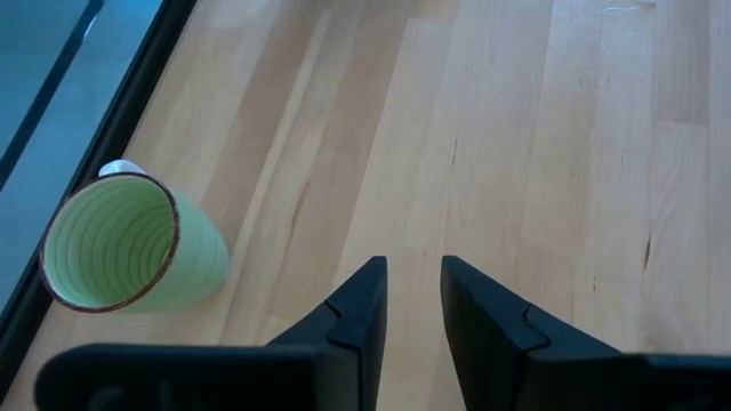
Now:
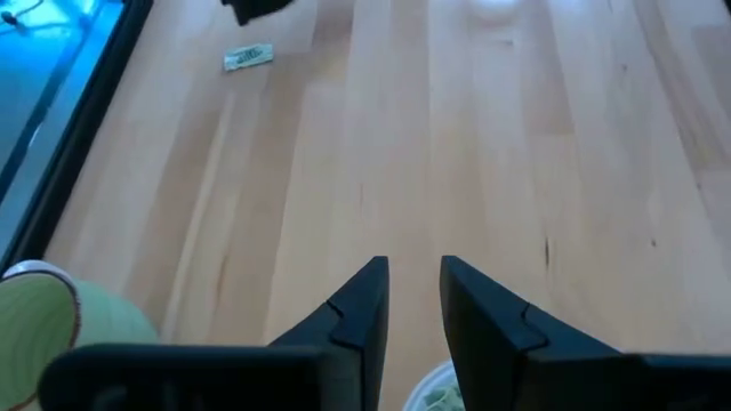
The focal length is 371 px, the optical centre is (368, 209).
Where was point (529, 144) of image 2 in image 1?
[651, 130]
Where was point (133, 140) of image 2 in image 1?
[217, 50]
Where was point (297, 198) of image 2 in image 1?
[385, 142]
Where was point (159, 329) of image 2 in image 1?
[231, 251]
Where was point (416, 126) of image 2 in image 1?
[526, 86]
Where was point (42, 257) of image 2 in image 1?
[122, 156]
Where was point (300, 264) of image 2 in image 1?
[381, 213]
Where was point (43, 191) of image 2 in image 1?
[126, 88]
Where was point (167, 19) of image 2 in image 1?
out of view
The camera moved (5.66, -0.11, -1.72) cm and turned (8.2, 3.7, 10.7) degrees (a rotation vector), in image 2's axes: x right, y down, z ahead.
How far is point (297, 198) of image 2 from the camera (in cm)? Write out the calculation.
Same point in image 1: (385, 142)
Lens distortion: small
With the camera's turn undone = (385, 142) rotated by (-8.2, -3.7, -10.7) degrees = (353, 196)
Parallax in x = 353 - 297 = 56 px
Pixels from centre = 353 - 368 = -15 px
Depth = (focal length · move right - pixels from centre · move ahead) / parallax = (371 · 5.66 - (-15) · (-1.72)) / 56 = (2099.86 - 25.8) / 56 = 2074.06 / 56 = 37.0 cm
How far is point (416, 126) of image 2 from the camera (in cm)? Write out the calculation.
Same point in image 1: (526, 86)
Lens distortion: small
With the camera's turn undone = (526, 86) rotated by (-8.2, -3.7, -10.7) degrees = (474, 121)
Parallax in x = 474 - 416 = 58 px
Pixels from centre = 474 - 368 = 106 px
Depth = (focal length · move right - pixels from centre · move ahead) / parallax = (371 · 5.66 - 106 · (-1.72)) / 58 = (2099.86 - (-182.32)) / 58 = 2282.18 / 58 = 39.3 cm
